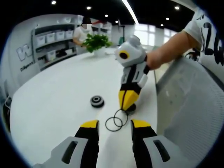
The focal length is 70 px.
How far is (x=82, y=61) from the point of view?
2.324 feet

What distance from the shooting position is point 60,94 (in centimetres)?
26.5

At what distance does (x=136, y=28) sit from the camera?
3.651m

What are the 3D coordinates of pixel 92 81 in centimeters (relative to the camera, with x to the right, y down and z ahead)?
(-10.2, -2.1, 35.3)

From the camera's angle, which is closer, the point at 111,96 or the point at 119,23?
the point at 111,96

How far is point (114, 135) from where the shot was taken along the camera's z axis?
146mm

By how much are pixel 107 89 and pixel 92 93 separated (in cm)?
6.1

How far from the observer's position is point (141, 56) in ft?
0.562

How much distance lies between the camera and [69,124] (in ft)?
0.525

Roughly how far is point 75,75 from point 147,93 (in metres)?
0.421

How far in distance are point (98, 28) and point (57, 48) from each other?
6.628 ft

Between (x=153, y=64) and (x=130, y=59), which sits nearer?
(x=130, y=59)

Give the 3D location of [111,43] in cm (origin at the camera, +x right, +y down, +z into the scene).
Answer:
(-2.7, -48.9, 75.0)

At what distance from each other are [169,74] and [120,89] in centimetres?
25.0

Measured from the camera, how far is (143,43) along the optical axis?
398.6cm

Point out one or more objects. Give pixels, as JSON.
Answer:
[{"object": "flat ring", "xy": [106, 124]}]

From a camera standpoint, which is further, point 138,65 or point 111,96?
point 111,96

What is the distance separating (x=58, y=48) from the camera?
5.905ft
